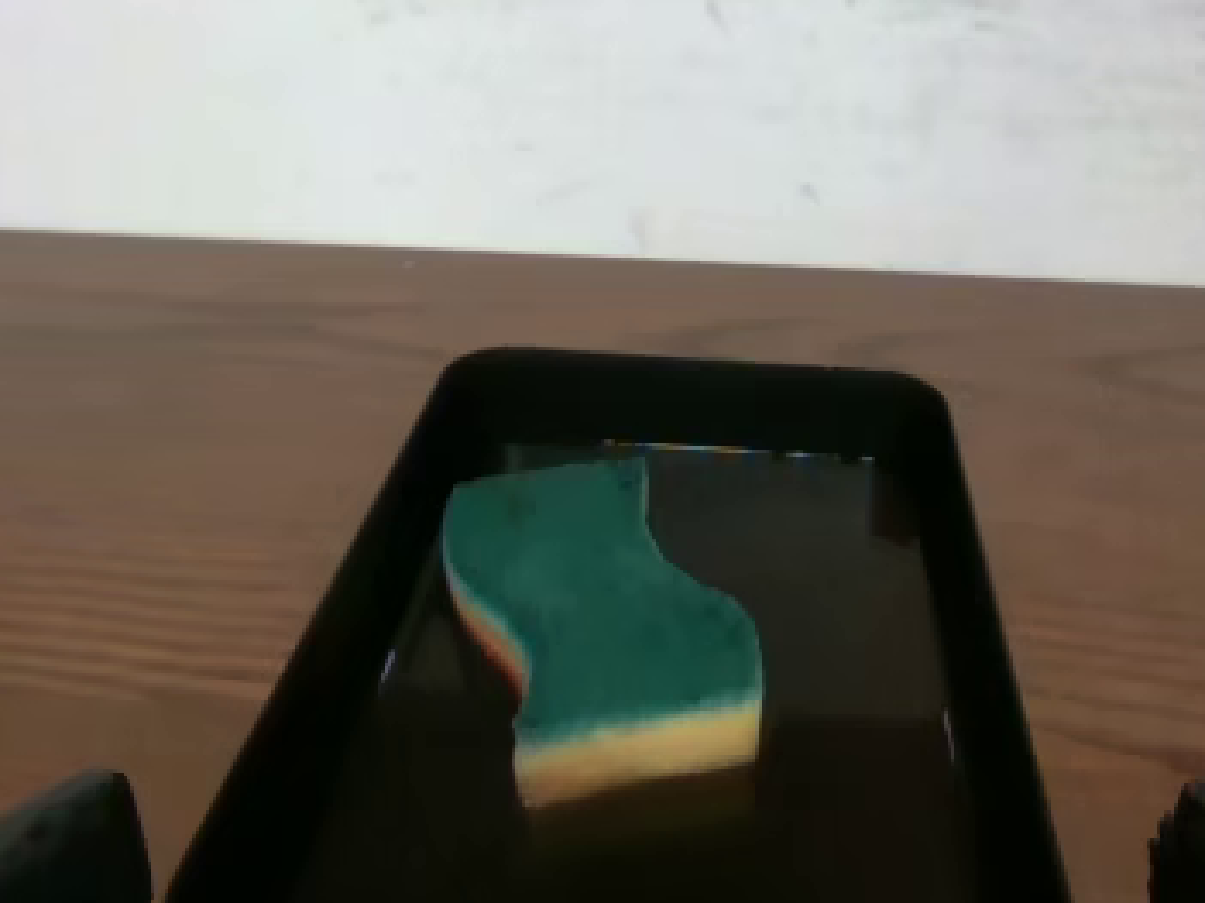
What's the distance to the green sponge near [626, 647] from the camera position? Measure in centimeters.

31.0

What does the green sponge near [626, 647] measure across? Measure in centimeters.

7.3

